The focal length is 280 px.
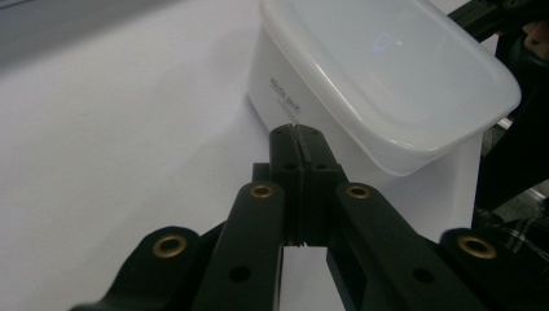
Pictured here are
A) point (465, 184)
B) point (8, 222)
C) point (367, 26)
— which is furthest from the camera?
point (465, 184)

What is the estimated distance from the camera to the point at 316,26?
0.129 meters

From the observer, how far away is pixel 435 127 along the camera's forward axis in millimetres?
114

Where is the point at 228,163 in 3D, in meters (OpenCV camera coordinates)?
(-0.025, 0.004, 0.153)

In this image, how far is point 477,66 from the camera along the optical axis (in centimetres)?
14.3

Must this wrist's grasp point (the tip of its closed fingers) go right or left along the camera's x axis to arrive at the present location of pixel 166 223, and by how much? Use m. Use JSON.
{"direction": "left", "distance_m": 0.059}

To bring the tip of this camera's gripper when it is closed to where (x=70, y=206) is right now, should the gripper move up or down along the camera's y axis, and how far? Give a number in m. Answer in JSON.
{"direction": "down", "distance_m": 0.020}

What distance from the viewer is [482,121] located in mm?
123

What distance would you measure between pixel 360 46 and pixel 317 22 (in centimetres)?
2.3

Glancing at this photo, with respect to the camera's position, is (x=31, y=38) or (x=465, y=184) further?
(x=465, y=184)

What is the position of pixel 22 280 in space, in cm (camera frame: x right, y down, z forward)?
(-9.2, 4.5, 10.2)

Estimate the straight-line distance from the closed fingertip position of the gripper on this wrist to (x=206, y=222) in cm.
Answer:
5.5

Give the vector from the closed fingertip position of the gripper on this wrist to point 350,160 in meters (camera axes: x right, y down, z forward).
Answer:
(0.022, 0.000, 0.007)

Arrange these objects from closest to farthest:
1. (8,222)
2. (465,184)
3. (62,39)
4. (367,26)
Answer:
1. (8,222)
2. (367,26)
3. (62,39)
4. (465,184)

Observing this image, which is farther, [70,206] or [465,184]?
[465,184]

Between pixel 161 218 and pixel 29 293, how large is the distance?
0.165 ft

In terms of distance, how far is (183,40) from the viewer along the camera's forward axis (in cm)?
19.5

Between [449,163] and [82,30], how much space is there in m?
0.268

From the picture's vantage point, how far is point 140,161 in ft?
0.457

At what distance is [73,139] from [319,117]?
0.118 meters

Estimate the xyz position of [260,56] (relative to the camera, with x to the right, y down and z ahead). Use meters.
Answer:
(-0.007, -0.053, 0.150)

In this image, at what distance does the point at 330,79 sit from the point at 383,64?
34 millimetres

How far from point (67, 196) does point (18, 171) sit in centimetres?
2.4

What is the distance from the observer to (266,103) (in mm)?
161

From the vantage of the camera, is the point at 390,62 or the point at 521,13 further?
the point at 521,13

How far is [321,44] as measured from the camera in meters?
0.122

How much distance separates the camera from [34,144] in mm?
129
